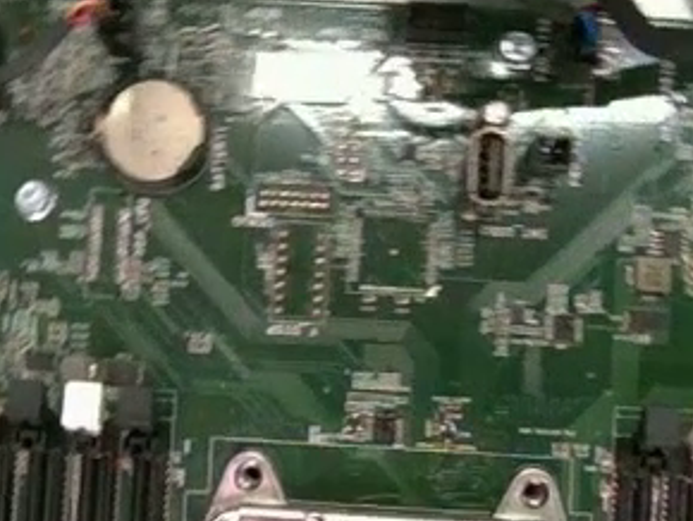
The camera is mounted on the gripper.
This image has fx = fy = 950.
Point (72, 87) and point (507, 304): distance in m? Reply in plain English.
Somewhere around 0.098 m.

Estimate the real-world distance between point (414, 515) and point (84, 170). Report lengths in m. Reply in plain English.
Around 0.095 m.

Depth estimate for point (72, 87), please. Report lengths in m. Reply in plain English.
The camera is 0.194 m from point (72, 87).

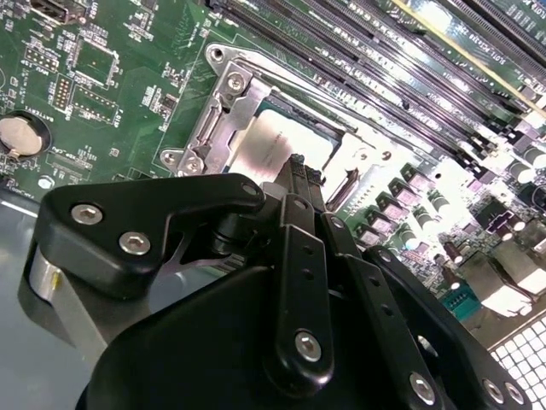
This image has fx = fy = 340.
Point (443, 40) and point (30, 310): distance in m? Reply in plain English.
Somewhere around 0.171 m.

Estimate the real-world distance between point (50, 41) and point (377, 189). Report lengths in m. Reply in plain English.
Around 0.167 m.

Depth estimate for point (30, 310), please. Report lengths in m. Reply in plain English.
The camera is 0.079 m from point (30, 310).

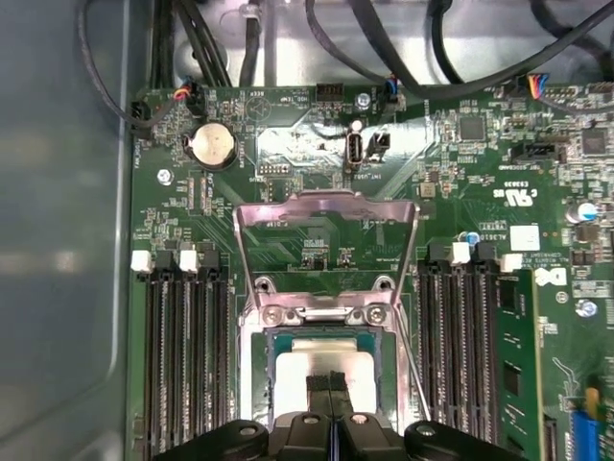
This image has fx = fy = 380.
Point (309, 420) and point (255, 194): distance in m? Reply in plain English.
Somewhere around 0.105 m.

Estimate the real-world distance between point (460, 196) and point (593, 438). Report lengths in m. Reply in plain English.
Around 0.116 m.

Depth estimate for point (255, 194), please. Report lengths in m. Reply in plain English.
The camera is 0.179 m from point (255, 194).

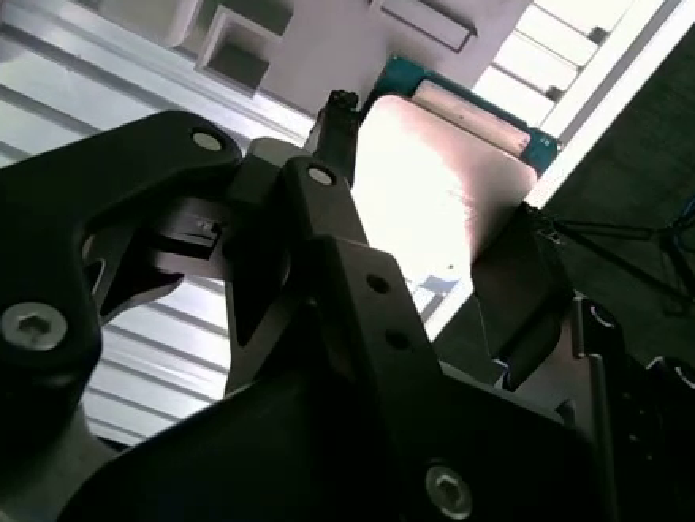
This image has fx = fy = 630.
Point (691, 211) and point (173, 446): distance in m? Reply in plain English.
Somewhere around 1.364 m.

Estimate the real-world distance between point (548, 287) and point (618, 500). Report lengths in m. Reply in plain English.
Around 0.059 m.

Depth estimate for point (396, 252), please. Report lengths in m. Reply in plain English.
The camera is 0.153 m from point (396, 252).

